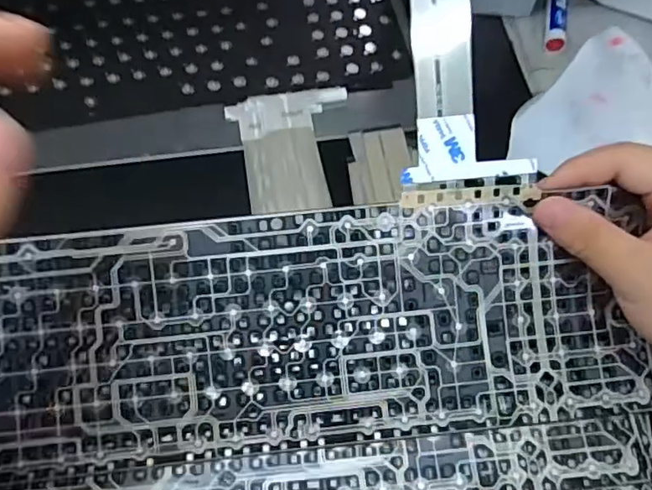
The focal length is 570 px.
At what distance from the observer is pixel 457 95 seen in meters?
0.280

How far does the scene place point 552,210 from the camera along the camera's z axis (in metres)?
0.279

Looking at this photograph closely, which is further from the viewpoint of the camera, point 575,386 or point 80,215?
point 80,215

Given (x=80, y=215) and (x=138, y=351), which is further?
(x=80, y=215)

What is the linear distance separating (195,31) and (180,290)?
25.9cm

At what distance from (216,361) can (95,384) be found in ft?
0.199

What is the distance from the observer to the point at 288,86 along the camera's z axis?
0.430 m

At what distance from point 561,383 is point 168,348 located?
201 mm

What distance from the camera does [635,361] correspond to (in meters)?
0.292

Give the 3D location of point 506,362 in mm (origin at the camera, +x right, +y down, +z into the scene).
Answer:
(92, 61, 287)

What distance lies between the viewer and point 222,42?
0.452 metres

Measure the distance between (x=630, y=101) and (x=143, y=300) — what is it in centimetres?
36.7

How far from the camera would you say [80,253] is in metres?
0.282

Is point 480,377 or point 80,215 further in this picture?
point 80,215

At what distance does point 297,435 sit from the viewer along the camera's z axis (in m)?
0.278

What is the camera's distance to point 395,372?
0.284m

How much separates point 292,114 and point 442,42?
0.520 ft

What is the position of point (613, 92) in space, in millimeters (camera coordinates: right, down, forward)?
(206, -107, 421)

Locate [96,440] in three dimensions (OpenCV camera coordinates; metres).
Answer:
(-0.114, 0.097, 0.271)

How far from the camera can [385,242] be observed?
0.288 m

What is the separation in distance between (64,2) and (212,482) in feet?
1.297
